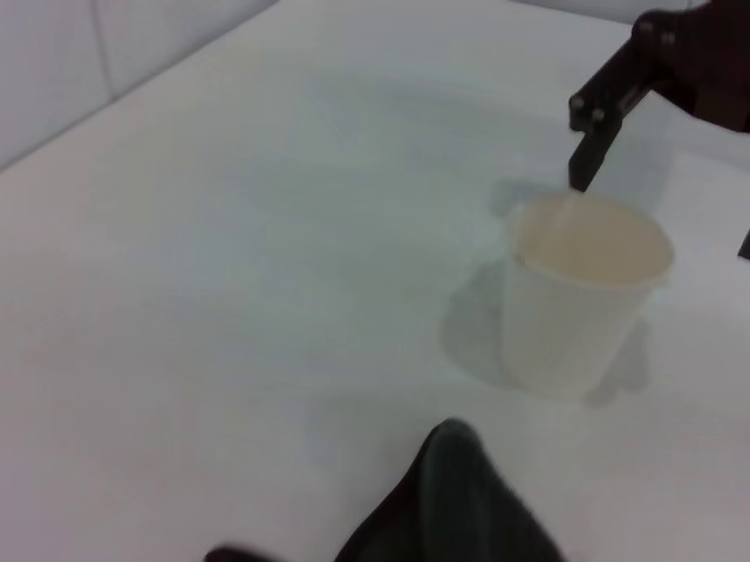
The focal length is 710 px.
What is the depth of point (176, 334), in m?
0.368
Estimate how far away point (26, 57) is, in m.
0.461
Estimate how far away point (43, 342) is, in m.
0.360
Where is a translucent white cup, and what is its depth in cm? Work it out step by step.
Position in the image: (590, 256)
Edges: (580, 396), (592, 194)
Apparent size = √((592 - 580)² + (396 - 194)²) = 202 px
Real size ≈ 9.9 cm
Depth = focal length · real size / apparent size = 710 · 9.9 / 202 = 34.8 cm
